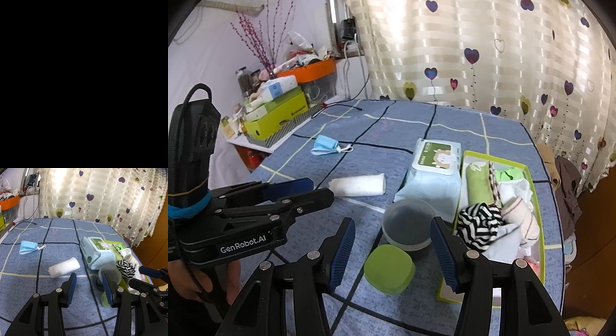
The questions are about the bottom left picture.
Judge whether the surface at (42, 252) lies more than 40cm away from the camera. no
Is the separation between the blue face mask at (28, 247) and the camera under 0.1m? no
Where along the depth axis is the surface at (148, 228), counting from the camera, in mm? The surface at (148, 228) appears at a camera distance of 727mm.
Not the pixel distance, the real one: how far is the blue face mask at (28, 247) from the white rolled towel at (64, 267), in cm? Measured in 3D, the distance from the blue face mask at (28, 247) to the white rolled towel at (64, 267) is 16.8cm.
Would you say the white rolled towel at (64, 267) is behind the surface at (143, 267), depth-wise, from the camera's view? yes
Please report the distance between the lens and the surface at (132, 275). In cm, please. Measured from the camera, the surface at (132, 275) is 21.9cm away.
